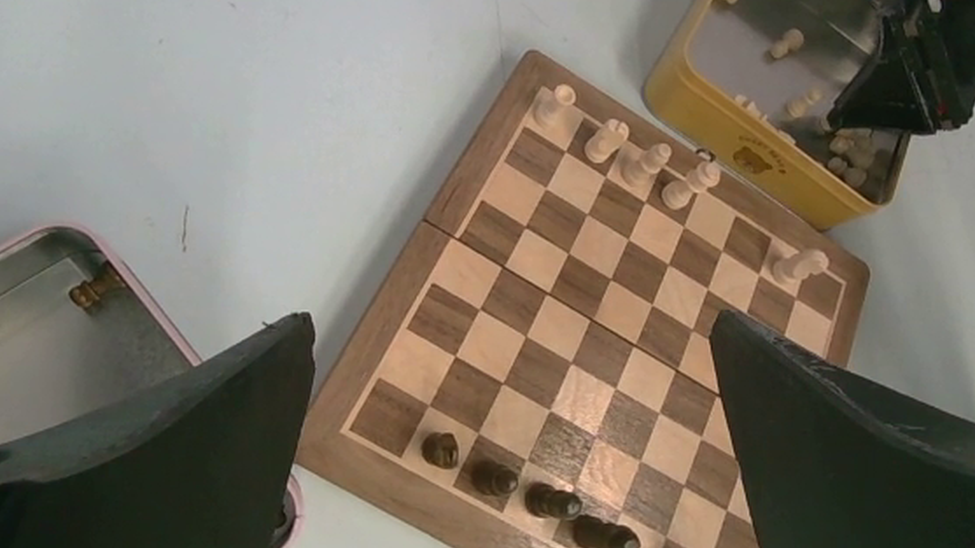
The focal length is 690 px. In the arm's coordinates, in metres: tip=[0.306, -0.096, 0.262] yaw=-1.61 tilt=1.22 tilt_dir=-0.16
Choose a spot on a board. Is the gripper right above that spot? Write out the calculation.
Board: at (536, 326)
Where the gripper would land: (384, 398)
Error right in the picture ≈ 0.083 m
Error up in the picture ≈ 0.041 m
Picture right, in the arm's axes = (cos(yaw), sin(yaw)) = (cos(-1.61), sin(-1.61)) = (-0.039, -0.999)
Picture up, in the arm's axes = (-sin(yaw), cos(yaw)) = (0.999, -0.039)
Move = error right × picture right + error up × picture up = 0.083 × (-0.039, -0.999) + 0.041 × (0.999, -0.039) = (0.038, -0.085) m
Goal = tip + move = (0.306, -0.096) + (0.038, -0.085) = (0.344, -0.181) m
Length of the move = √(0.038² + (-0.085)²) = 0.093 m
Lined up (within 0.02 m)? 0.093 ≥ 0.02, so no
